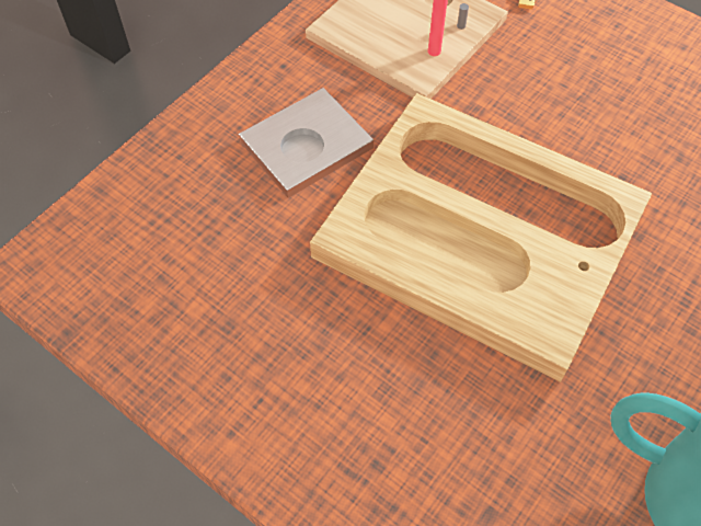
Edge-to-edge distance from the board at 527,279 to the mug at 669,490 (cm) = 4.4 centimetres
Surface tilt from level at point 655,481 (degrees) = 90 deg
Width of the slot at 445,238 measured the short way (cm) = 4.4 centimetres
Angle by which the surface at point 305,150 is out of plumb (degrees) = 90 deg
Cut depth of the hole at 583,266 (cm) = 0.9 centimetres
